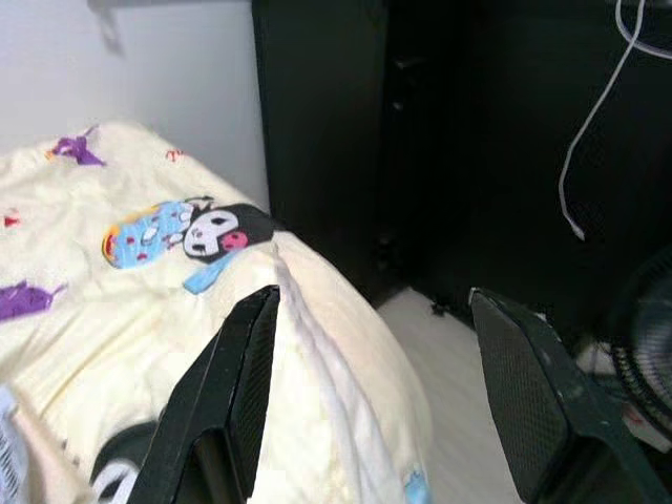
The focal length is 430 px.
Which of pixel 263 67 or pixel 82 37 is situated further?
pixel 263 67

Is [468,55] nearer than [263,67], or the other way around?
[468,55]

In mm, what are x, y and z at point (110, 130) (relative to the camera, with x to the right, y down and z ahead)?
(-448, -233, 851)

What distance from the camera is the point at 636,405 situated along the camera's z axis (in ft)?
2.140

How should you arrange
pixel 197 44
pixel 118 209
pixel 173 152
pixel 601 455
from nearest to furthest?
pixel 601 455 → pixel 118 209 → pixel 173 152 → pixel 197 44

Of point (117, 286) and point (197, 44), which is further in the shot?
point (197, 44)

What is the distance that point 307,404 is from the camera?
36.0 centimetres

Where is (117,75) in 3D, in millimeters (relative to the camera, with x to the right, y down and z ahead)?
(-458, -361, 895)

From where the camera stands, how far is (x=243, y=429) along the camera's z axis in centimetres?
7.6

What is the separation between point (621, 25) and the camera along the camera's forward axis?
0.653 metres

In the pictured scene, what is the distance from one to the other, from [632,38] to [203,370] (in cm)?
81.4

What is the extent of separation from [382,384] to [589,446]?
436mm

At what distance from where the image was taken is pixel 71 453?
0.352 m

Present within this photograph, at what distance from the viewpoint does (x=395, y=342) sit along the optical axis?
0.563m

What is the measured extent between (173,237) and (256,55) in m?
0.653

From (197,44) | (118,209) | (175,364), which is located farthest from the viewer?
(197,44)

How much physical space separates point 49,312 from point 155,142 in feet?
1.560

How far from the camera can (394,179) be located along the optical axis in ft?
3.111

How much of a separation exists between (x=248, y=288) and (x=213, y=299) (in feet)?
0.143

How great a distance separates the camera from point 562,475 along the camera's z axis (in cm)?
7.2

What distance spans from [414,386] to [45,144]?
2.631 ft

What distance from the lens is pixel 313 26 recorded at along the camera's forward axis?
88.7 centimetres

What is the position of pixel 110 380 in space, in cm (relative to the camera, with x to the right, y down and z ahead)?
(-21.1, 12.4, 40.1)
